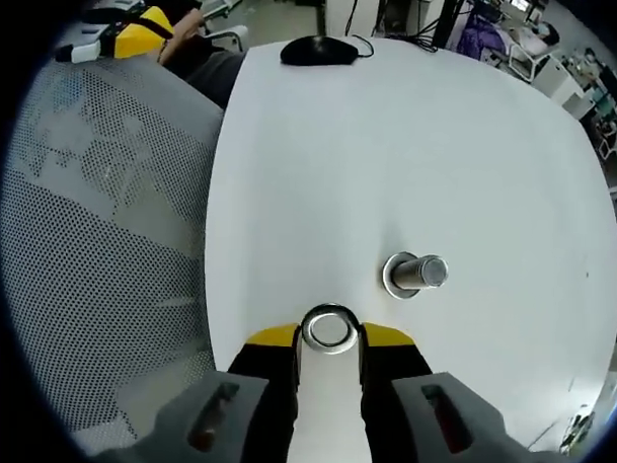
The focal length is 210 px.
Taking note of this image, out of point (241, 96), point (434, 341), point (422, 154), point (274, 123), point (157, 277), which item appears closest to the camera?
point (434, 341)

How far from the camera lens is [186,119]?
0.640 ft

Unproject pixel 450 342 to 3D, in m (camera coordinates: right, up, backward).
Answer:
(0.128, -0.103, -0.144)

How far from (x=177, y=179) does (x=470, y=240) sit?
308 millimetres

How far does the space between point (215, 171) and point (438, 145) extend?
24.4 centimetres

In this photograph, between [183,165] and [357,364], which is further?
[183,165]

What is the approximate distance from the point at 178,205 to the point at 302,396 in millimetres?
225

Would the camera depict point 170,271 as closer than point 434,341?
No

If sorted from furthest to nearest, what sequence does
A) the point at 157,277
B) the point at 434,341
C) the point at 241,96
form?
the point at 241,96, the point at 157,277, the point at 434,341

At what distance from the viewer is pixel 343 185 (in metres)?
0.19

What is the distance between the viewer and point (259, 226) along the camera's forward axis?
0.614 ft

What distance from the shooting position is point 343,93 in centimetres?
21.9

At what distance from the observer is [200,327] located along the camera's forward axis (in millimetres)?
190

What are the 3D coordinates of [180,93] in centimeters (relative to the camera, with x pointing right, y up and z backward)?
(-15.1, 15.7, -17.6)

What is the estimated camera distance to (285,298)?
17.0 cm

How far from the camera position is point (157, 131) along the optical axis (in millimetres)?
165

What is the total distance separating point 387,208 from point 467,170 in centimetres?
11.4

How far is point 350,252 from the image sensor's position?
174mm

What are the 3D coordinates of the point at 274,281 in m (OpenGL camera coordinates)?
(-0.029, -0.041, -0.175)

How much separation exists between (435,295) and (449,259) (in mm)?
35

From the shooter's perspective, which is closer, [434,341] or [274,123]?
[434,341]

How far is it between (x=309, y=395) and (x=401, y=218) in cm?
17.9

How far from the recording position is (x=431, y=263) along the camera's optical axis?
0.10 metres
